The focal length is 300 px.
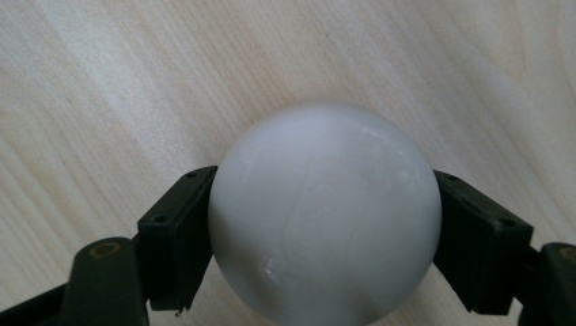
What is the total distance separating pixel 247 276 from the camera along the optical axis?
75mm

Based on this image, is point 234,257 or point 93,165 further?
point 93,165

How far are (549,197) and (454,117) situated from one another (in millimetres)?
52

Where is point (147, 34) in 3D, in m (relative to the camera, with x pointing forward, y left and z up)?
(0.105, 0.050, 0.046)

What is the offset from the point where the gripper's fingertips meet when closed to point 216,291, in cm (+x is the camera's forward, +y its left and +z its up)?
(0.5, 3.7, -4.5)

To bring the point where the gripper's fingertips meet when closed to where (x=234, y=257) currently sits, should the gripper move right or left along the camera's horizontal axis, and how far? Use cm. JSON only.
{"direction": "left", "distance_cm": 2.2}

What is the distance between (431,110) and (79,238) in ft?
0.47

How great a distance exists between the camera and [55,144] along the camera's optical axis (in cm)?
10.9

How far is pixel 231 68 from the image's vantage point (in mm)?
107

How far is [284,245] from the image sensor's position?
0.236ft

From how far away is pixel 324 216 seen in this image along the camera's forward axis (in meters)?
0.07

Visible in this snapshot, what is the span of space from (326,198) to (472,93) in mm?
80

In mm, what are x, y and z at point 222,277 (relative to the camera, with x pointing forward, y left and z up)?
(117, 26, -46)

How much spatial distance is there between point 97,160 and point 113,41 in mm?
44

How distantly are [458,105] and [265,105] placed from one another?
0.07 meters

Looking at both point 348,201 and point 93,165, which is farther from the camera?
point 93,165

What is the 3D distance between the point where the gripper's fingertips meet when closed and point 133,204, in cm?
6.8

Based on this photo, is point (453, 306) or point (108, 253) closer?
point (108, 253)

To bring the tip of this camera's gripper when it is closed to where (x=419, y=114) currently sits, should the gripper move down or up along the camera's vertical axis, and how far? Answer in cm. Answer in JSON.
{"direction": "up", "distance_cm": 2.5}

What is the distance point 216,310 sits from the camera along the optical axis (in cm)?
11.9

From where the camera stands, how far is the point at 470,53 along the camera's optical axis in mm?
108

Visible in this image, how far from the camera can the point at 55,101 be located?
10.7 centimetres

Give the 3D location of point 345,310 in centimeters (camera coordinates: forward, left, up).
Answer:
(7.3, -1.4, -3.7)

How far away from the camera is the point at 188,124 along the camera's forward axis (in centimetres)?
10.9

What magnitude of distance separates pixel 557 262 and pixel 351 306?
0.143 feet
